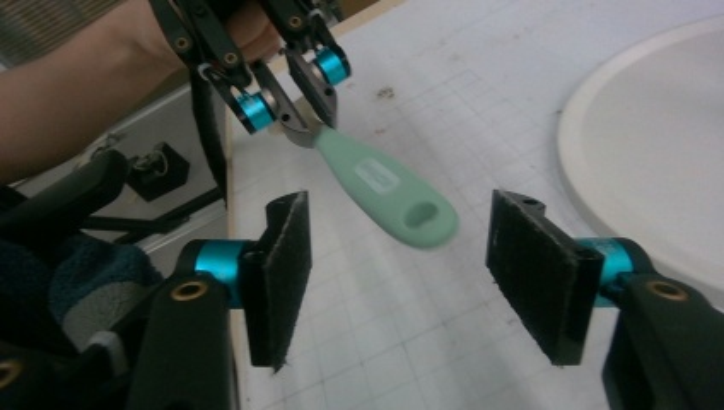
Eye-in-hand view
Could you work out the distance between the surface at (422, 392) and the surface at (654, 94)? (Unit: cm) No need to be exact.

about 22cm

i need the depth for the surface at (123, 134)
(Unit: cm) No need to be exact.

about 243cm

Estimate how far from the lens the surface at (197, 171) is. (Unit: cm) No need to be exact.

about 172cm

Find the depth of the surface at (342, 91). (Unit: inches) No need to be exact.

about 15in

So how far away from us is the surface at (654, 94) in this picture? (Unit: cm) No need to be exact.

about 22cm

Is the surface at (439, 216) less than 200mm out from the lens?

yes

